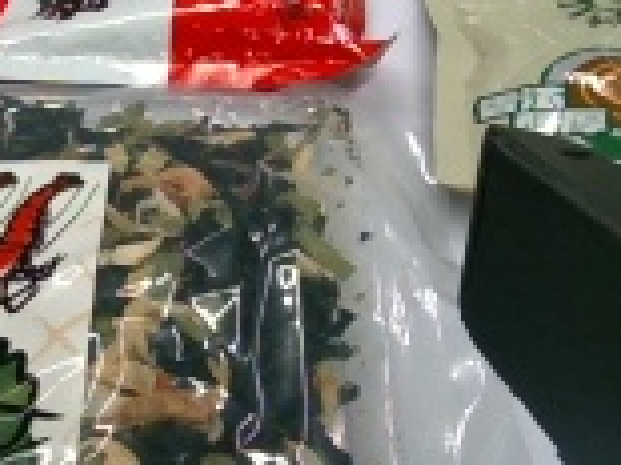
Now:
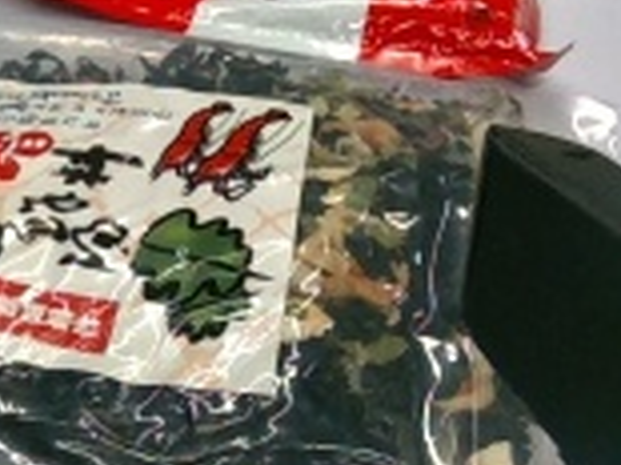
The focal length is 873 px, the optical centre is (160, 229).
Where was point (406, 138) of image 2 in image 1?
[217, 187]
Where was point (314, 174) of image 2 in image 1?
[110, 257]
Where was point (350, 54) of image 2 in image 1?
[159, 74]
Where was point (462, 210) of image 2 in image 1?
[283, 275]
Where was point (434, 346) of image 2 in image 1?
[266, 462]
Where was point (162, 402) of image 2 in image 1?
out of view
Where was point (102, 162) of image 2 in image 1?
out of view
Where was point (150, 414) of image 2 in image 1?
out of view
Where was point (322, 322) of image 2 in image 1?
out of view
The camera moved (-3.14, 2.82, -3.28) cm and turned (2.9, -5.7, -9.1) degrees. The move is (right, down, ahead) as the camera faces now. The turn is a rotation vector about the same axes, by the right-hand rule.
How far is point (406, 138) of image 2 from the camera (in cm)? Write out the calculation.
In image 1: (217, 187)
Lens distortion: small
Corrected for the turn = (217, 187) rotated by (-2.9, 5.7, 9.1) degrees = (307, 247)
Shift in y = 247 − 138 = 109 px
Pixels from centre = 247 − 229 = 18 px
Depth = (focal length × move down − pixels from centre × move ahead) / shift = (873 × 2.82 − 18 × (-3.28)) / 109 = (2461.86 − (-59.04)) / 109 = 2520.9 / 109 = 23.1 cm
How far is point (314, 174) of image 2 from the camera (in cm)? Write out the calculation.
In image 1: (110, 257)
Lens distortion: small
Corrected for the turn = (110, 257) rotated by (-2.9, 5.7, 9.1) degrees = (189, 300)
Shift in y = 300 − 174 = 126 px
Pixels from centre = 300 − 229 = 71 px
Depth = (focal length × move down − pixels from centre × move ahead) / shift = (873 × 2.82 − 71 × (-3.28)) / 126 = (2461.86 − (-232.88)) / 126 = 2694.74 / 126 = 21.4 cm
